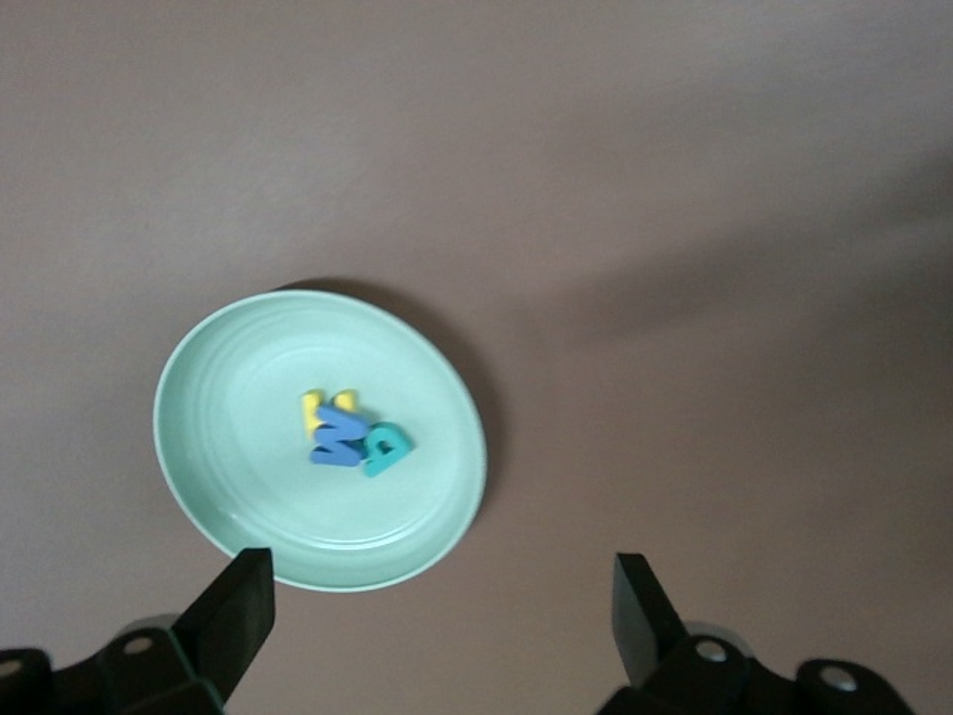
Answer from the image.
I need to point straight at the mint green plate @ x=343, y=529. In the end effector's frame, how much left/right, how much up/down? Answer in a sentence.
The alignment correction needed for the mint green plate @ x=343, y=529 in the gripper's own frame is 8.1 centimetres to the left and 6.6 centimetres down.

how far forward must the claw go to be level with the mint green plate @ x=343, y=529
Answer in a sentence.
Projected onto the approach axis, the distance from the fingertips to the mint green plate @ x=343, y=529 comes to 21.2 centimetres.

